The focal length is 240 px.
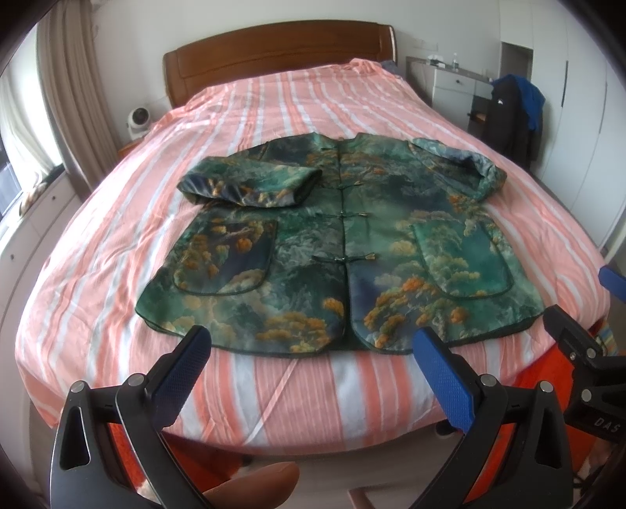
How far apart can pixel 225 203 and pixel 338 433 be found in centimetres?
46.1

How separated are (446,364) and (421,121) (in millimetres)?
1039

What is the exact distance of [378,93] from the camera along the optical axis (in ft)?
3.865

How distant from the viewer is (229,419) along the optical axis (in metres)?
0.247

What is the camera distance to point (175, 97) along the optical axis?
1427 millimetres

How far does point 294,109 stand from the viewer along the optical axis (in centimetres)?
97.9

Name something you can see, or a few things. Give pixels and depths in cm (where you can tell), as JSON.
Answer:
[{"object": "green jacket", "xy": [344, 251], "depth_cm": 37.1}, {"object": "bed", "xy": [98, 251]}]

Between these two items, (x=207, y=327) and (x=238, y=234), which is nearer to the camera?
(x=207, y=327)

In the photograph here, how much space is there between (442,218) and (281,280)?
12.09 inches

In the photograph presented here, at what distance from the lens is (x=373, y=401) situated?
25.0 cm

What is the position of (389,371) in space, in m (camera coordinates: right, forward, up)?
(0.098, 0.266, -0.138)

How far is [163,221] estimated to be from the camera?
44.8 cm

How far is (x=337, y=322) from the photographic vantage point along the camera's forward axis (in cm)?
28.7

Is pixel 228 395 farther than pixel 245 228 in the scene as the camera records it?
No

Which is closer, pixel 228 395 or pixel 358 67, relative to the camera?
pixel 228 395

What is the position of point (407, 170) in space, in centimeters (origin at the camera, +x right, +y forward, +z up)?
(23.2, 52.1, 21.6)

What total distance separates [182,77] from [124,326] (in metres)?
2.009

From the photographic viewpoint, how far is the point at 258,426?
24.6 cm
